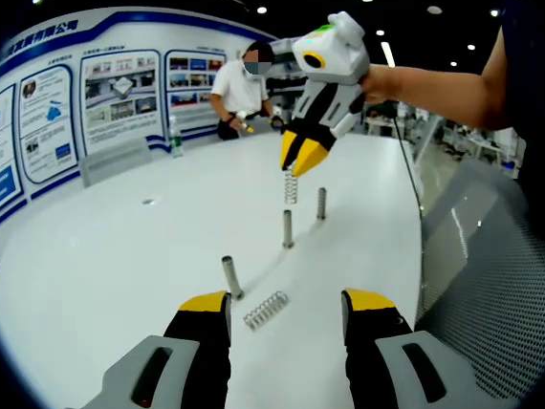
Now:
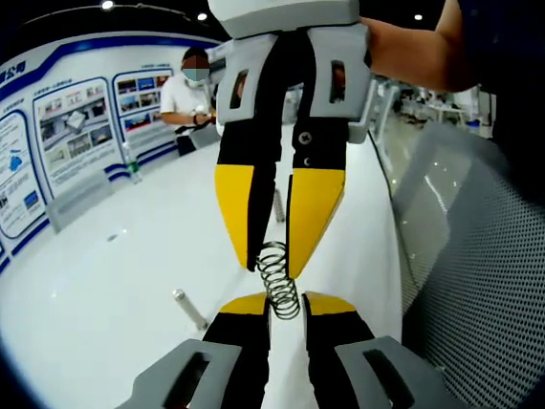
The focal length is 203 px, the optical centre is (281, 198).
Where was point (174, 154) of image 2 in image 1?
[216, 137]
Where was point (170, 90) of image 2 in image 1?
[227, 76]
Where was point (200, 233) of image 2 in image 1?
[243, 214]
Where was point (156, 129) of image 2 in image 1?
[201, 110]
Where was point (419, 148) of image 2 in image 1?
[451, 178]
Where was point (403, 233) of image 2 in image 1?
[425, 251]
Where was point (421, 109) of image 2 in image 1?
[461, 141]
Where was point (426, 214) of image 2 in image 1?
[449, 238]
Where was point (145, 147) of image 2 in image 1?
[188, 125]
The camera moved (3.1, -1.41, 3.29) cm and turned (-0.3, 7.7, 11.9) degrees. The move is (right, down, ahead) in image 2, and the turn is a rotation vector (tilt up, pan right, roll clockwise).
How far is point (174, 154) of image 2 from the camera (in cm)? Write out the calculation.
Match in image 1: (216, 137)
Lens distortion: too large to triangulate
Depth ≈ 241.1 cm
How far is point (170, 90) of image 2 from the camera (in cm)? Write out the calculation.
Match in image 1: (227, 76)
Lens distortion: too large to triangulate
Depth ≈ 124.5 cm
